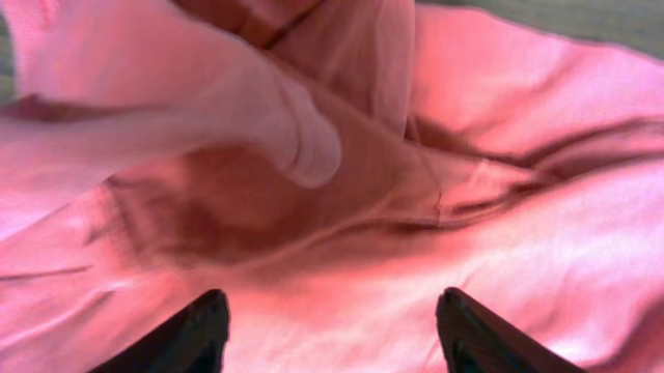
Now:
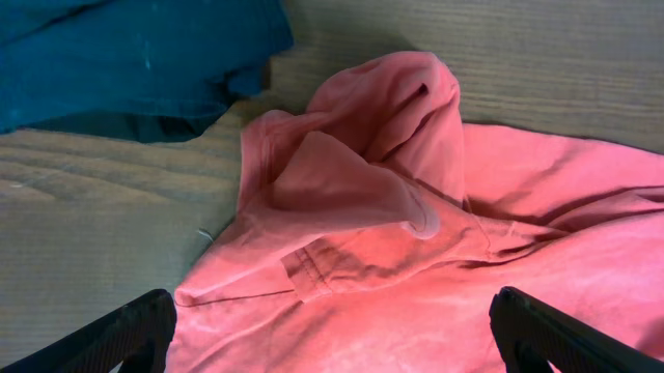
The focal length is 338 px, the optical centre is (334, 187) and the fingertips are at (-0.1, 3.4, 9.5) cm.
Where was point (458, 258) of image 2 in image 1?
[387, 219]
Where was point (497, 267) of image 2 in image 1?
[452, 232]
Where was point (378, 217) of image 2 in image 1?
[210, 135]
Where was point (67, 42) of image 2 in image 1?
out of view
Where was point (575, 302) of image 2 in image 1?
[559, 278]
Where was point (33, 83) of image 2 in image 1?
out of view
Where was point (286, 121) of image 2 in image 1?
out of view
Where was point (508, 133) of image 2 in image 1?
[487, 25]
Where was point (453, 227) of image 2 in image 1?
[381, 166]
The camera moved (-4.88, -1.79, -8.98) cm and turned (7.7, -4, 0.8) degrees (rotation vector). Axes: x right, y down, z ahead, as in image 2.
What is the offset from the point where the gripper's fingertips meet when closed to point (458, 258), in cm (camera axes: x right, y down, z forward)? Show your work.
Match in image 1: (387, 219)
Lens distortion: small
Corrected for the turn = (387, 219) rotated by (-7.7, 4, -0.8) degrees = (414, 266)
Shift in x = 414 - 458 = -44 px
Pixels from centre = 414 - 334 = 80 px
Depth = (focal length * move right - pixels from centre * move ahead) / shift = (338 * (-4.88) - 80 * (-8.98)) / (-44) = (-1649.44 - (-718.4)) / (-44) = -931.04 / (-44) = 21.2 cm
Right of the camera = (x - centre x) * depth / focal length = (458 - 334) * 21.2 / 338 = 7.8 cm
Down from the camera = (y - centre y) * depth / focal length = (258 - 187) * 21.2 / 338 = 4.5 cm
From the fingertips = (right, down, depth) - fingertips = (7.8, 4.5, 21.2) - (-0.1, 3.4, 9.5) = (7.9, 1.1, 11.7) cm
Would closing now pinch that exact spot? no
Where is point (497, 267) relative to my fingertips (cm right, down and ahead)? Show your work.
Match in image 1: (452, 232)
Lens distortion: small
Corrected for the turn = (452, 232) rotated by (-7.7, 4, -0.8) degrees = (484, 279)
Shift in x = 484 - 497 = -13 px
Pixels from centre = 484 - 334 = 150 px
Depth = (focal length * move right - pixels from centre * move ahead) / shift = (338 * (-4.88) - 150 * (-8.98)) / (-13) = (-1649.44 - (-1347)) / (-13) = -302.44 / (-13) = 23.3 cm
Right of the camera = (x - centre x) * depth / focal length = (497 - 334) * 23.3 / 338 = 11.2 cm
Down from the camera = (y - centre y) * depth / focal length = (267 - 187) * 23.3 / 338 = 5.5 cm
From the fingertips = (right, down, depth) - fingertips = (11.2, 5.5, 23.3) - (-0.1, 3.4, 9.5) = (11.3, 2.1, 13.8) cm
Would closing now pinch that exact spot? no
